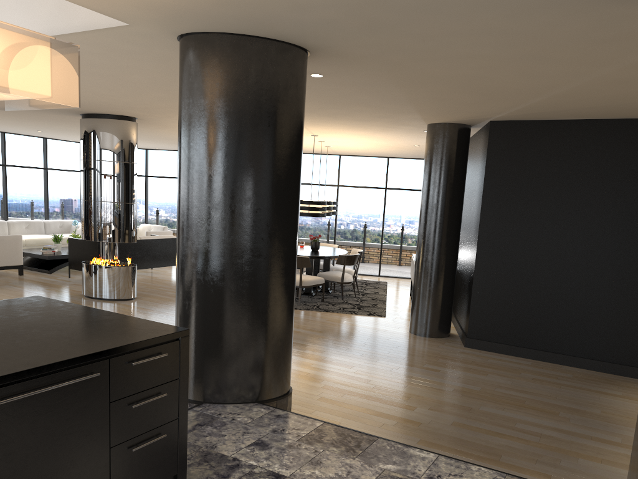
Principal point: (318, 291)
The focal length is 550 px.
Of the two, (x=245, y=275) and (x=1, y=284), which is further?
(x=1, y=284)

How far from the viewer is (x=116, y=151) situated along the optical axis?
26.3 feet

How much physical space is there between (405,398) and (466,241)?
11.1 ft

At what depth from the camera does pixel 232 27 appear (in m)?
3.41

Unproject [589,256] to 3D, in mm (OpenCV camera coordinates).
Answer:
(2982, -393, 6073)

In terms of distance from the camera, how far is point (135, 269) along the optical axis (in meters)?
8.50

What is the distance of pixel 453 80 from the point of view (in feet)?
14.8

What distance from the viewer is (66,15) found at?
3.77 meters

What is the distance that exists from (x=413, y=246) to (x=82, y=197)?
285 inches

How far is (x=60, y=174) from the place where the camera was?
43.5 ft

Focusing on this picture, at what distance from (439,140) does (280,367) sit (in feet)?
13.5

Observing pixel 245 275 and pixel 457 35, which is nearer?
pixel 457 35

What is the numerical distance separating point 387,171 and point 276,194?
906cm

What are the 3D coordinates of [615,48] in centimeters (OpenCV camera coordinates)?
(183, -150, 339)

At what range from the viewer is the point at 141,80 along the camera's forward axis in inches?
207

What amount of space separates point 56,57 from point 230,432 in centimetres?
230

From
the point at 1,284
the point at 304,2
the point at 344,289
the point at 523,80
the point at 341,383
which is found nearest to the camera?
the point at 304,2

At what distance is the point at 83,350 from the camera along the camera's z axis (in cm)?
219

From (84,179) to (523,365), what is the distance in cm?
662

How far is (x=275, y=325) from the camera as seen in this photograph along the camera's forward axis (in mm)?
4023

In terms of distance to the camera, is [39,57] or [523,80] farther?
[523,80]

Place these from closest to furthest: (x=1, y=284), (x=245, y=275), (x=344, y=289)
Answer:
(x=245, y=275), (x=1, y=284), (x=344, y=289)

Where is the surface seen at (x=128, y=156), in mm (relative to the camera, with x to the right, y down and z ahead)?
(-2802, -2000, 8096)
